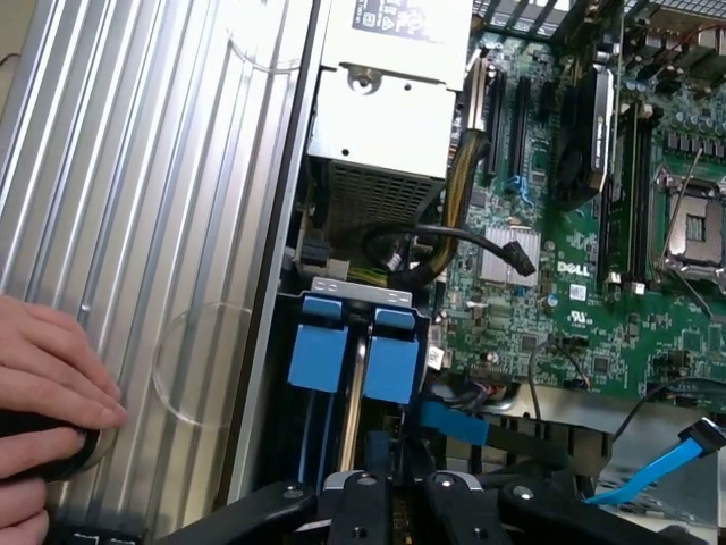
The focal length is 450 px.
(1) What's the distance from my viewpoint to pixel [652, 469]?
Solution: Around 219 millimeters
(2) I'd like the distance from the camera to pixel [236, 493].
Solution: Around 168 millimeters
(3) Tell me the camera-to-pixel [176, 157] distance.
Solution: Around 366 millimeters
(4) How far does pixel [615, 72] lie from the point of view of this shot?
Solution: Around 303 millimeters
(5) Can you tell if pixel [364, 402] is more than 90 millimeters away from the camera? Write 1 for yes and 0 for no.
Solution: 1
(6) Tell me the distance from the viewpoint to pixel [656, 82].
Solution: Around 384 millimeters
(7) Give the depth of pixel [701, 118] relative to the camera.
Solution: Around 382 millimeters
